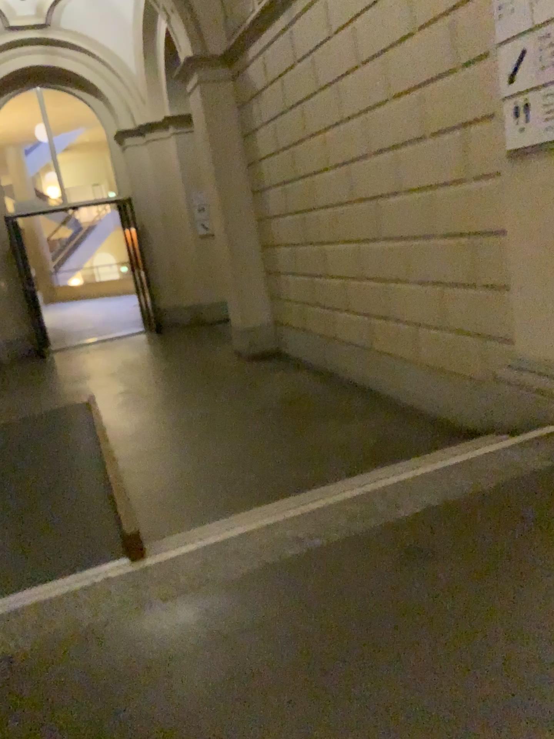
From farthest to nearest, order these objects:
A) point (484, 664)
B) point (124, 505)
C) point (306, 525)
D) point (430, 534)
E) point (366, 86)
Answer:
point (366, 86), point (124, 505), point (306, 525), point (430, 534), point (484, 664)

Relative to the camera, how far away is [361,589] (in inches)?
70.2

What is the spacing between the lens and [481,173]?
309 cm

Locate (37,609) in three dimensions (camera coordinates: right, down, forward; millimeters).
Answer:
(-760, 790, 1979)

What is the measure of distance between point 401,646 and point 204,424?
3356 mm

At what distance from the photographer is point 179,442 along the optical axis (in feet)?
14.7

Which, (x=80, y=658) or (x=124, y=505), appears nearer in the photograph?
(x=80, y=658)

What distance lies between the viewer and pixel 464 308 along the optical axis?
3533 millimetres

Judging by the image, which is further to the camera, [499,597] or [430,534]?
[430,534]

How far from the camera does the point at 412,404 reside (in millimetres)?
4336

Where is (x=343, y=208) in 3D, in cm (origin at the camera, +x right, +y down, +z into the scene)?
(51, -115, 466)

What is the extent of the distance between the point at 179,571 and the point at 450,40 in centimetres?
280

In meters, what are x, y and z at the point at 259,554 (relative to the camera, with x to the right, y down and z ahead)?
(-0.05, 0.64, 2.06)

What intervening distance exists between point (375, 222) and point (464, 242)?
3.25 feet

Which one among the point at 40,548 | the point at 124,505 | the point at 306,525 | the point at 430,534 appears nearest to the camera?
the point at 430,534

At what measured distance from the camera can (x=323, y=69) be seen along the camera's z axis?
4438 millimetres

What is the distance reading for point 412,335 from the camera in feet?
13.7

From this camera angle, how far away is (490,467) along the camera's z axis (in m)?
2.40

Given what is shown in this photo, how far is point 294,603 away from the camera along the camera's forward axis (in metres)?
1.77

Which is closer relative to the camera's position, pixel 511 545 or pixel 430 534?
pixel 511 545

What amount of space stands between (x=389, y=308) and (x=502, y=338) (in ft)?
4.04

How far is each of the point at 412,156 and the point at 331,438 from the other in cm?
182

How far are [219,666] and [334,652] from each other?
29cm
